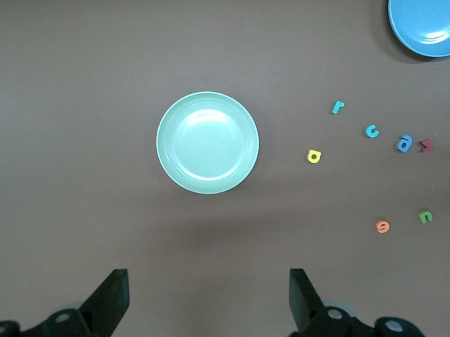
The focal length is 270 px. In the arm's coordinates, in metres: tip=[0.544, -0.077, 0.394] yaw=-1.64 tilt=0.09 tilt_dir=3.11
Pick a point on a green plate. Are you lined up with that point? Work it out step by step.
Green plate: at (207, 137)
Spot straight below the gripper: (221, 167)
Error right in the image ~ -0.027 m
Error up in the image ~ 0.061 m
Image right, in the arm's axes = (cos(yaw), sin(yaw)) = (cos(-1.64), sin(-1.64)) = (-0.069, -0.998)
Image up, in the arm's axes = (-sin(yaw), cos(yaw)) = (0.998, -0.069)
Move = error right * image right + error up * image up = -0.027 * (-0.069, -0.998) + 0.061 * (0.998, -0.069) = (0.063, 0.023) m
Target = tip + move = (0.544, -0.077) + (0.063, 0.023) = (0.607, -0.054) m
Length of the move = sqrt(0.063**2 + 0.023**2) = 0.067 m
Lined up (within 0.02 m)? 0.067 >= 0.02, so no
